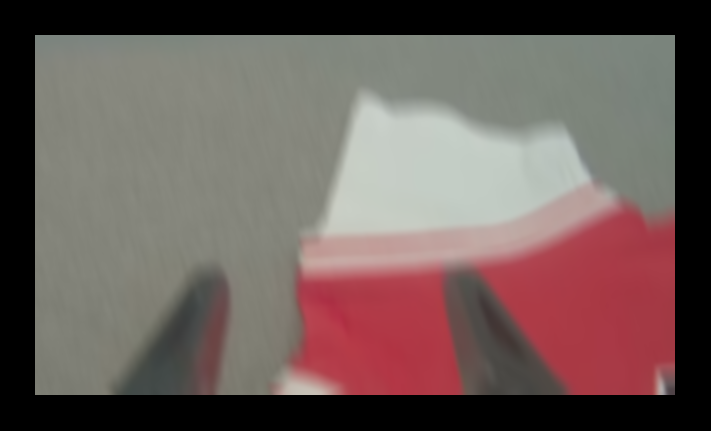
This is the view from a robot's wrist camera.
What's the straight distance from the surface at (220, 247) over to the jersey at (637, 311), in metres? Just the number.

0.182

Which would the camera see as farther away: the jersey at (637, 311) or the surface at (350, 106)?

surface at (350, 106)

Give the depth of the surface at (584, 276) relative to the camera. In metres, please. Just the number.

0.236

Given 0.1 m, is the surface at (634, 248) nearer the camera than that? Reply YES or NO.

NO.

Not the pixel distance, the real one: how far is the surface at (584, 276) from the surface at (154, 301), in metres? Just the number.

0.184

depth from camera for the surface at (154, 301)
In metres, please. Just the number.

0.221

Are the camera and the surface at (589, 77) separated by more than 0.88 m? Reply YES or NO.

NO.

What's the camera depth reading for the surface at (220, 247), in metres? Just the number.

0.242

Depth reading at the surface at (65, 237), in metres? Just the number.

0.241

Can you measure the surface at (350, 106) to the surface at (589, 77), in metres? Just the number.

0.166

